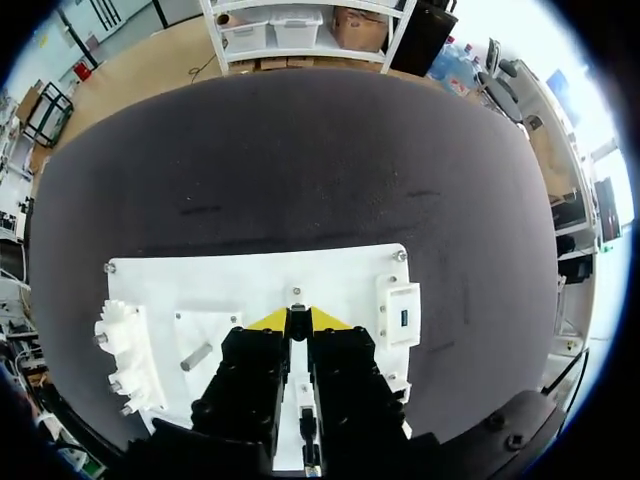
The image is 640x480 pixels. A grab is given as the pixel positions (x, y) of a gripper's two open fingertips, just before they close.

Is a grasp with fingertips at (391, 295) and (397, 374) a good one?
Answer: No

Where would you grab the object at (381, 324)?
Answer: [[364, 316], [421, 304]]

